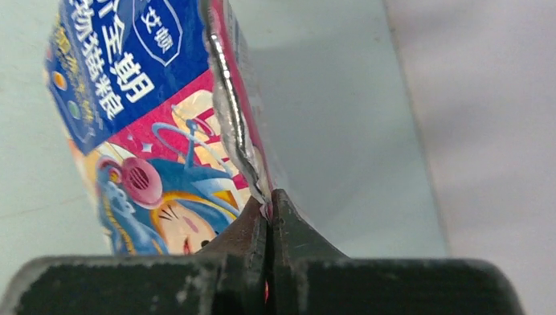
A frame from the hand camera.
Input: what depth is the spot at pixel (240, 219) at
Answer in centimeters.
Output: 10.7
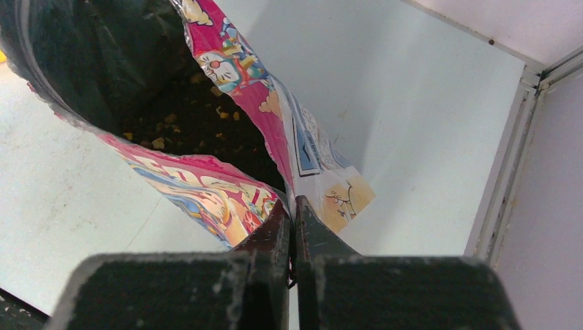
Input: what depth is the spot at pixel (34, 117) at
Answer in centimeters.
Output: 43.0
